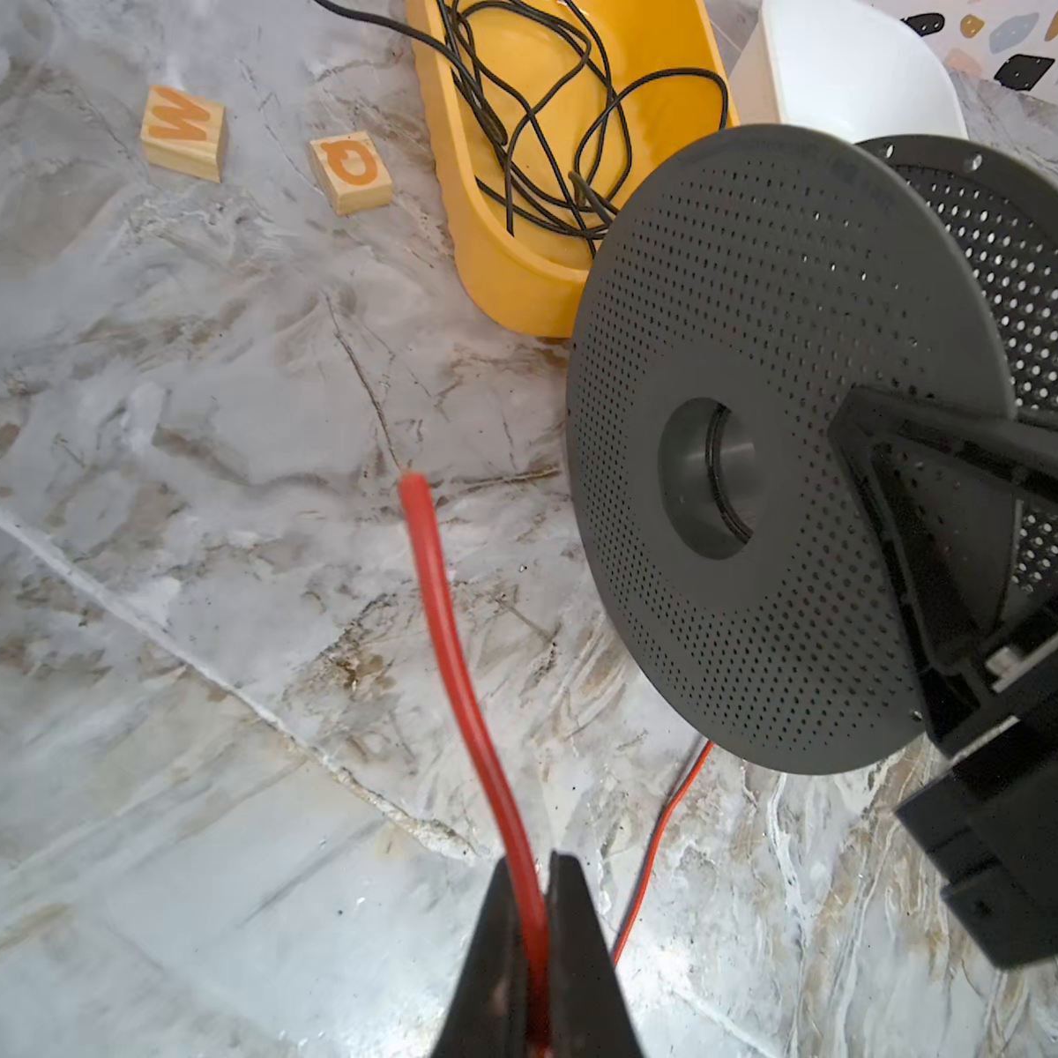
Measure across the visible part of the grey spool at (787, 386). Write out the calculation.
Real size ≈ 19.5 cm
Endpoints: (693, 726), (855, 146)
Size in pixels = √((855 − 693)² + (726 − 146)²) = 602 px
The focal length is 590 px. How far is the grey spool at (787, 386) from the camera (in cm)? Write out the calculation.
Depth = focal length × real size ÷ size in pixels = 590 × 19.5 ÷ 602 = 19.1 cm
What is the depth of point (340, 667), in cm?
25.3
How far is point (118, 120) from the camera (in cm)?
27.1
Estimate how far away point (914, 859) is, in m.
0.334
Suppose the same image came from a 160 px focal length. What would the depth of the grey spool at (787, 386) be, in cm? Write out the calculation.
Depth = focal length × real size ÷ size in pixels = 160 × 19.5 ÷ 602 = 5.2 cm
